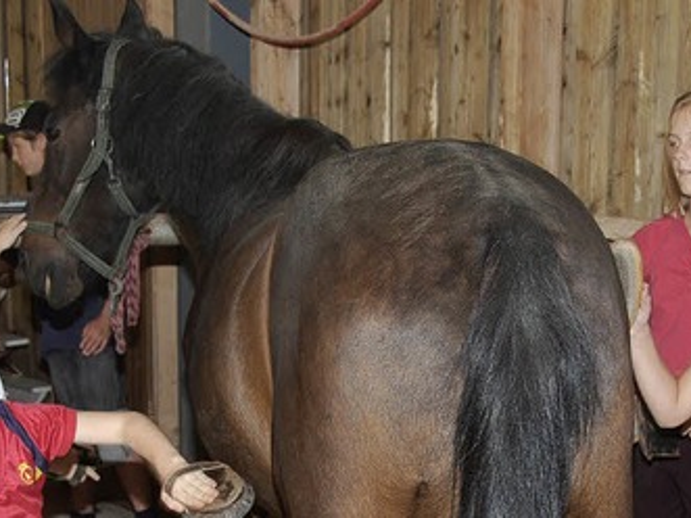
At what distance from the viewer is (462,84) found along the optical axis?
400 centimetres

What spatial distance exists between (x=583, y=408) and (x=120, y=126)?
1.72 metres

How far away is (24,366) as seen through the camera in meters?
6.48

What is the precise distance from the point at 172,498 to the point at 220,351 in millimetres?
640

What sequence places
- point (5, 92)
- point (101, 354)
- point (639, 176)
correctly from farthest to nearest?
1. point (5, 92)
2. point (101, 354)
3. point (639, 176)

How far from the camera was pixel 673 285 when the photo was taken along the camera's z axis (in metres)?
2.50

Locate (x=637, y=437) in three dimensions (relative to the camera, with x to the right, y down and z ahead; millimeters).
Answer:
(632, 389, 2362)

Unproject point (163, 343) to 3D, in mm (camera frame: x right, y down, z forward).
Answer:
(-873, 408, 4986)

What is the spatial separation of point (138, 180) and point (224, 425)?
95 cm

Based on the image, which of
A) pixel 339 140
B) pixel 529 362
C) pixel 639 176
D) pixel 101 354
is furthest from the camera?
pixel 101 354

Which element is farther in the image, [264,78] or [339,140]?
[264,78]

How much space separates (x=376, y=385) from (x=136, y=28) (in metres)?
1.82

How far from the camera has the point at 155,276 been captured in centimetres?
493

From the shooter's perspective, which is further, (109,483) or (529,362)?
(109,483)

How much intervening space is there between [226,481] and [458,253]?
0.50 meters

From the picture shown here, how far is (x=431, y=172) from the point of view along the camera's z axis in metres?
1.83

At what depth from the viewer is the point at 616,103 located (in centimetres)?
354

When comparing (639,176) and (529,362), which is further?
(639,176)

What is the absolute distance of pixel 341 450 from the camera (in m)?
1.71

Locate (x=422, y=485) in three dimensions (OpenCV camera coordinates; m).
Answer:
(0.12, 0.35, 1.64)

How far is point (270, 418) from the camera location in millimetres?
2158

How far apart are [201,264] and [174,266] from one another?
2062 mm

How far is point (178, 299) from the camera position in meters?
4.87
